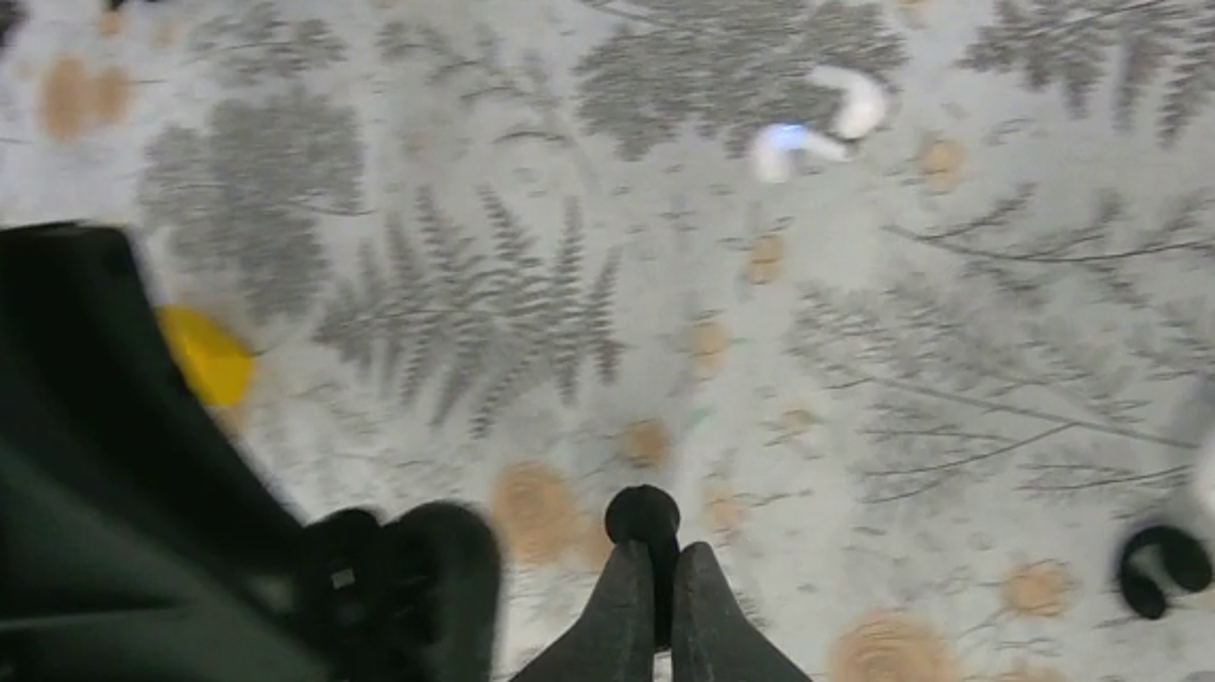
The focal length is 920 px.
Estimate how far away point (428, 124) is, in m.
0.370
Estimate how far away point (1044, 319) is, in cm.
26.9
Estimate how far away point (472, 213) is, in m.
0.362
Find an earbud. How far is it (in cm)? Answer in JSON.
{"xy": [1160, 547], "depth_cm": 25.1}
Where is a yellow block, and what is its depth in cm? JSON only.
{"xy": [215, 360], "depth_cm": 40.9}
